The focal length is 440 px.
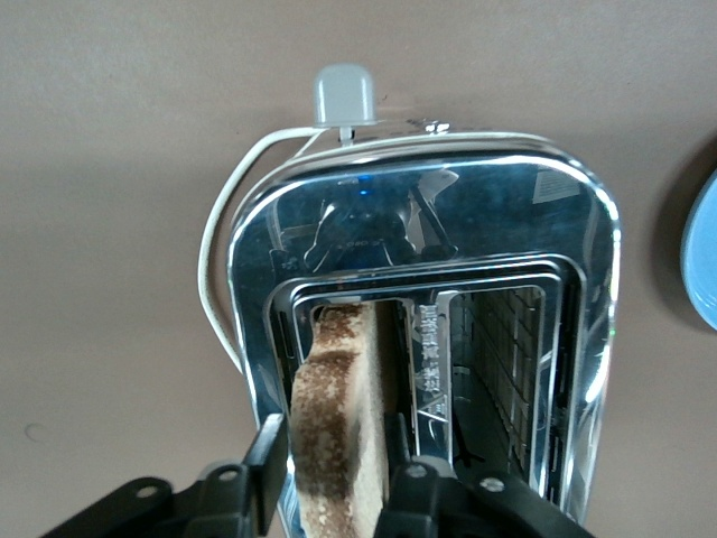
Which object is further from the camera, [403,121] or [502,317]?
[403,121]

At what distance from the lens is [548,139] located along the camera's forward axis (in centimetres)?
31.8

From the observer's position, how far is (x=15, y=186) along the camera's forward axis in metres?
0.323

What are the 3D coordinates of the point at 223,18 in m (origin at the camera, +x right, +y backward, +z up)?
(-0.092, -0.285, 0.169)

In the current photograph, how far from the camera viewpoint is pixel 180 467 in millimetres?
428

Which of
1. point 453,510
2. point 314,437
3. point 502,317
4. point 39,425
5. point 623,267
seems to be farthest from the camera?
point 39,425

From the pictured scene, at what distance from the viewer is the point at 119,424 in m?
0.407

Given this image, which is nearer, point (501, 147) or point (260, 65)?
point (501, 147)

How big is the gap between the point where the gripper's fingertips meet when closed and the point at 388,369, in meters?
0.036

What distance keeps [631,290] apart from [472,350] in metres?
0.212

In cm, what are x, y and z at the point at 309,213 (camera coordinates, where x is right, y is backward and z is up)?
(-1.8, -15.1, 2.1)

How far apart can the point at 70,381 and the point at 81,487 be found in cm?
12.9

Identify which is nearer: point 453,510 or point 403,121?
point 453,510

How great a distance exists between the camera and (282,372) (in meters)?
0.175

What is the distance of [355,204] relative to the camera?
14.9 cm

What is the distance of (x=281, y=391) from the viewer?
0.585ft

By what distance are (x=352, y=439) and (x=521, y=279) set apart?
82 millimetres

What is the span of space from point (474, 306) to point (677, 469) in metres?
0.384

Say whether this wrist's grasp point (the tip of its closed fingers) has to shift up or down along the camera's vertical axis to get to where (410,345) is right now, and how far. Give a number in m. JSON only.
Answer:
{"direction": "up", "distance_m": 0.034}

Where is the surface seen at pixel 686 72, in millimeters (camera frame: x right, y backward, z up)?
(228, -303, 141)

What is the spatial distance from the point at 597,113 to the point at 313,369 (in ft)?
0.951

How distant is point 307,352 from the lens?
171mm

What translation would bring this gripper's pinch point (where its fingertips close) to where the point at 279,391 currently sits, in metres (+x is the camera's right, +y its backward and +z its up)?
(-0.024, -0.014, 0.014)

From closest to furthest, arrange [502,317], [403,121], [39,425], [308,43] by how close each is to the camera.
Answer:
[502,317] < [308,43] < [403,121] < [39,425]

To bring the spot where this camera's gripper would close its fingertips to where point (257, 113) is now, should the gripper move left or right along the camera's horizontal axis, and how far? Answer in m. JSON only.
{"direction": "left", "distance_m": 0.064}

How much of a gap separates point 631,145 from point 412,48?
17.8cm

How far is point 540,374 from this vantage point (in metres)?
0.180
